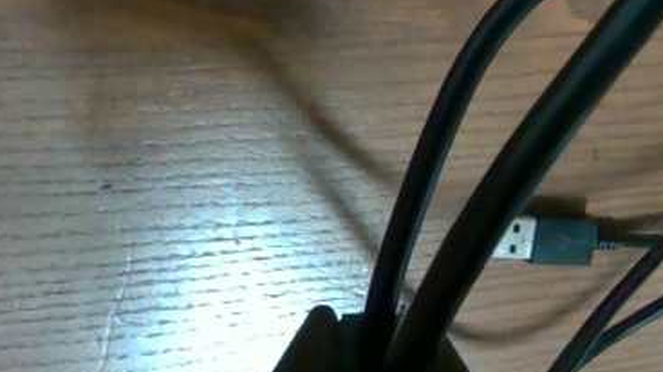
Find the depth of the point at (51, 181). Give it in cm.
The distance between the lens and the point at (51, 181) is 13.8 cm.
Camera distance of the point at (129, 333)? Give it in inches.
From the lens, the point at (129, 333) is about 6.1 in away.
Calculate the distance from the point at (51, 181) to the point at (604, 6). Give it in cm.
Measured point to point, the point at (51, 181) and the point at (604, 6) are 14.8 cm apart.
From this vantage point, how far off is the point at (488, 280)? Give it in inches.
From the lens, the point at (488, 280) is about 6.9 in away.
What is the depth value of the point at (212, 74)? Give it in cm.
The distance between the lens and the point at (212, 74) is 13.8 cm.
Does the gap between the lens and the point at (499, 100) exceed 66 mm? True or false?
True
